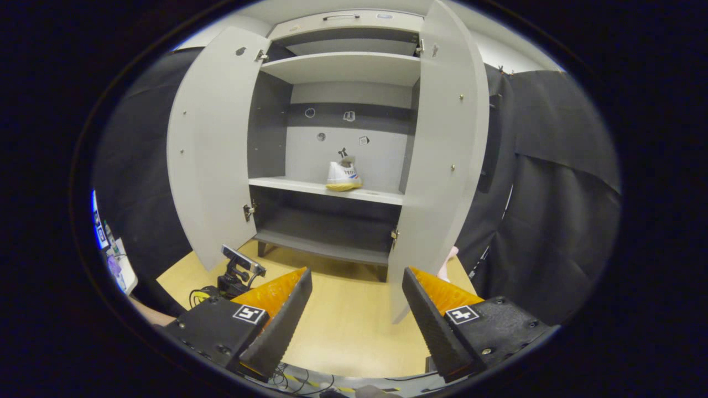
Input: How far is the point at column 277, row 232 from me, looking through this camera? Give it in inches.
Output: Depth: 22.2 in.
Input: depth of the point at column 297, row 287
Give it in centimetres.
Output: Looks like 11.2 cm.
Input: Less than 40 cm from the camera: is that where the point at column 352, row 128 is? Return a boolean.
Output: False
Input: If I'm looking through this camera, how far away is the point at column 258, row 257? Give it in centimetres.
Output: It's roughly 57.6 cm from the lens.
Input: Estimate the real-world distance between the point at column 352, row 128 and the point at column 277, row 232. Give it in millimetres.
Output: The distance is about 514 mm.
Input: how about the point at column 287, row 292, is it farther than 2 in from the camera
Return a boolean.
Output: True
